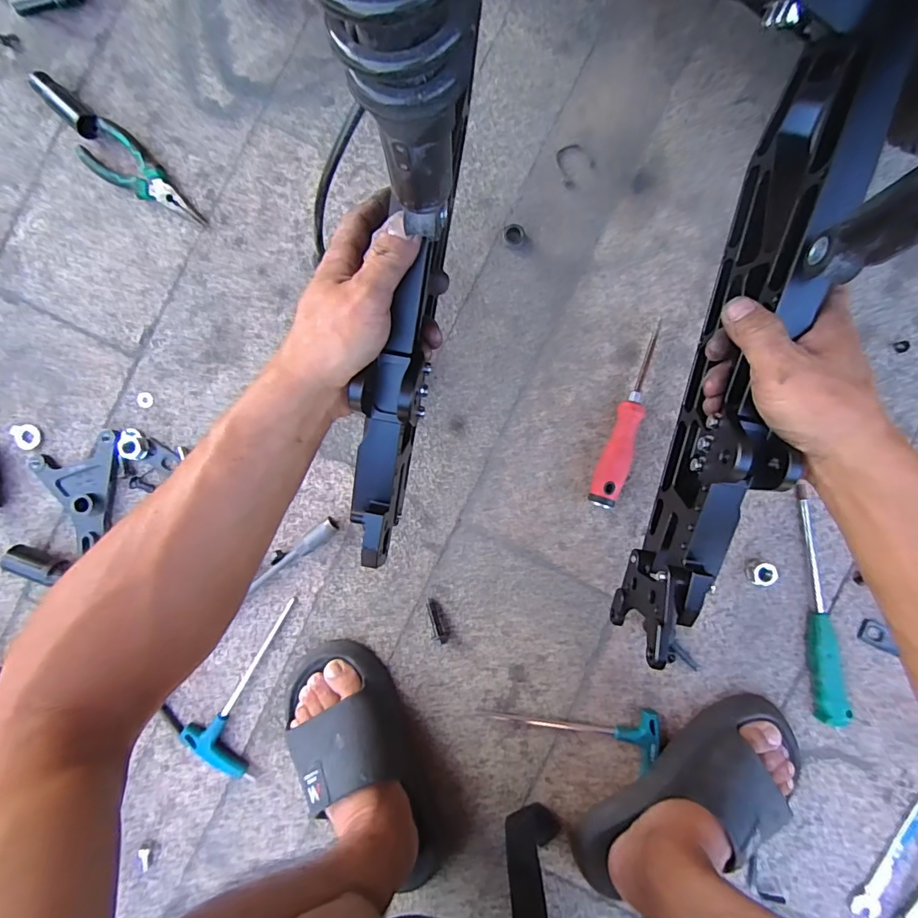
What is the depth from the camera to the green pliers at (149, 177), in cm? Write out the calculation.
Edge pixels: (94, 133), (207, 224)
Actual size parallel to the image plane ≈ 16.0 cm
Size in the image = √((207 - 94)² + (224 - 133)²) = 145 px
Focal length ≈ 470 px
Depth = focal length × actual size / size in the image = 470 × 16.0 / 145 = 51.9 cm
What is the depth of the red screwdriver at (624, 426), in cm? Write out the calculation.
Edge pixels: (659, 325), (592, 502)
Actual size parallel to the image plane ≈ 20.2 cm
Size in the image = √((659 - 592)² + (502 - 325)²) = 189 px
Depth = focal length × actual size / size in the image = 470 × 20.2 / 189 = 50.2 cm
